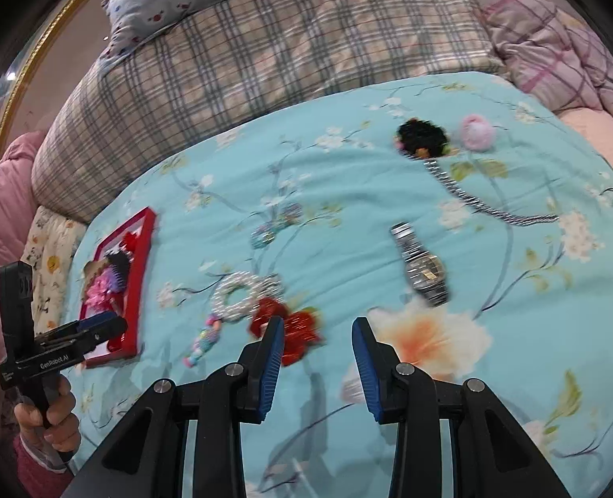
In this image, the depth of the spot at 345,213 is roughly 24.5 centimeters.
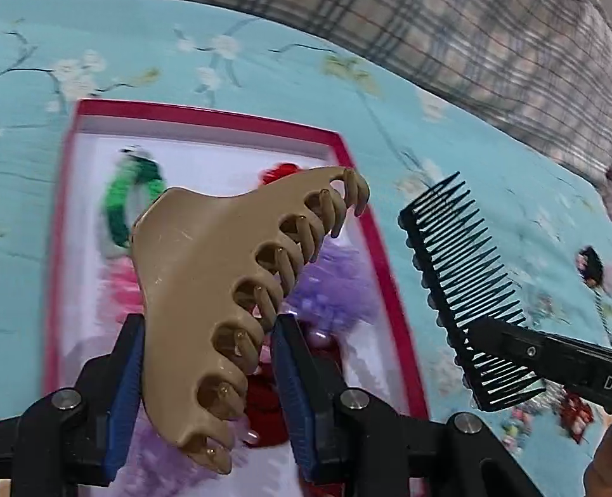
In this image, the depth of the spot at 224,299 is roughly 10.4 centimeters.
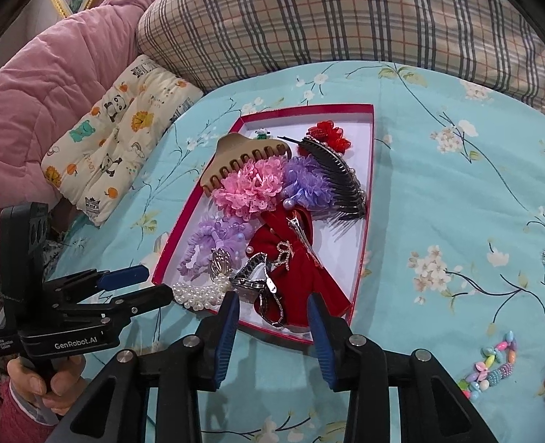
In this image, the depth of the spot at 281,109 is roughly 31.3 centimeters.
